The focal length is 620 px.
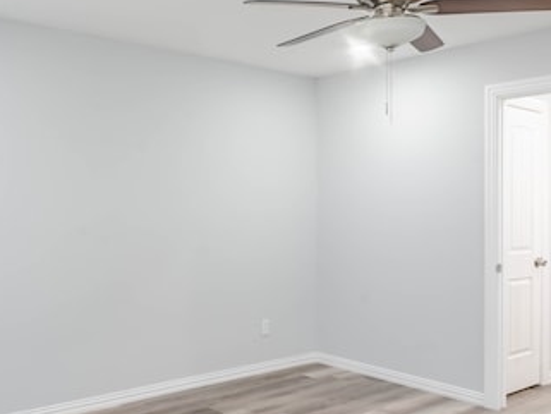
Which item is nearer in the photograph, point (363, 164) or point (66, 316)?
point (66, 316)

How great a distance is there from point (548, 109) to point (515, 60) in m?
1.02

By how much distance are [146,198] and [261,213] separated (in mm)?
1127

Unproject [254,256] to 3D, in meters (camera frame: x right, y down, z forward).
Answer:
(-0.18, 0.41, 5.12)

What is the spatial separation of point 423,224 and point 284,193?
3.98ft

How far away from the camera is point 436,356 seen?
4689 millimetres

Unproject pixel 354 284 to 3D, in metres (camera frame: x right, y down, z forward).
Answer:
(0.65, 0.65, 5.28)

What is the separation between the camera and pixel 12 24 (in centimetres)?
373

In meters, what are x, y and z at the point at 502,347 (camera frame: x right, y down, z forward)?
(1.53, 0.96, 4.36)

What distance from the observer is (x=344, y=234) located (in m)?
5.36

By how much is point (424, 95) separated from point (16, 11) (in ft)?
9.71

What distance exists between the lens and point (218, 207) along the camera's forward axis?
487 cm

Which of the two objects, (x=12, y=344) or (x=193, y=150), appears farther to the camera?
(x=193, y=150)

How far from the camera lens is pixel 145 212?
4395mm

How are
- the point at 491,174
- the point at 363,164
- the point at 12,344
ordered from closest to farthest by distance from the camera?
the point at 12,344 < the point at 491,174 < the point at 363,164

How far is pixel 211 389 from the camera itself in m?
4.64

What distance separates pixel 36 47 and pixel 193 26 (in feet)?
3.32

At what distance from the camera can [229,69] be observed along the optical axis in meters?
4.93

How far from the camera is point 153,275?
4.44 metres

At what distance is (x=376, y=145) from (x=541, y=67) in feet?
4.50

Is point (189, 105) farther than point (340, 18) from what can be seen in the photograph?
Yes

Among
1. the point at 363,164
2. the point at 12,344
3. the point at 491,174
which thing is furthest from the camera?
the point at 363,164

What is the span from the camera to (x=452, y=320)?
4.60m
